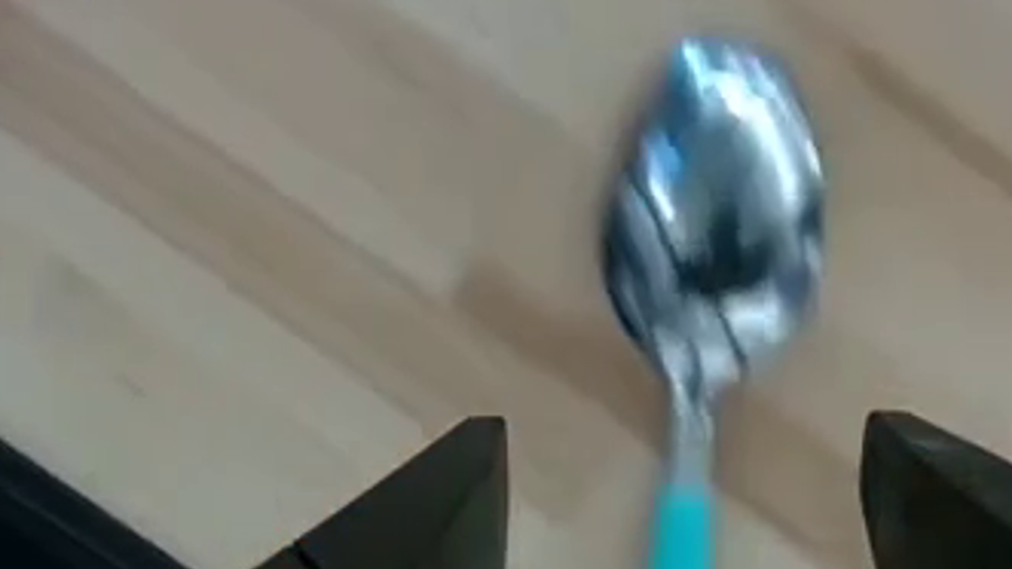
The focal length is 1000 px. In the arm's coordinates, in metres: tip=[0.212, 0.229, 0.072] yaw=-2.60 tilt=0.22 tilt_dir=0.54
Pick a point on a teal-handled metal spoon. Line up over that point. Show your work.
Teal-handled metal spoon: pixel (692, 353)
Spot straight below the gripper: (768, 258)
Offset right in the image ~ -0.013 m
Offset up in the image ~ -0.019 m
Image right, in the arm's axes = (cos(yaw), sin(yaw)) = (cos(-2.60), sin(-2.60)) = (-0.857, -0.516)
Image up, in the arm's axes = (-sin(yaw), cos(yaw)) = (0.516, -0.857)
Move = offset right * image right + offset up * image up = -0.013 * (-0.857, -0.516) + (-0.019) * (0.516, -0.857) = (0.001, 0.023) m
New position = tip + move = (0.212, 0.229) + (0.001, 0.023) = (0.213, 0.252) m
Distance to move = sqrt(0.001**2 + 0.023**2) = 0.023 m
Lined up to begin with (within 0.02 m)? 0.023 >= 0.02, so no
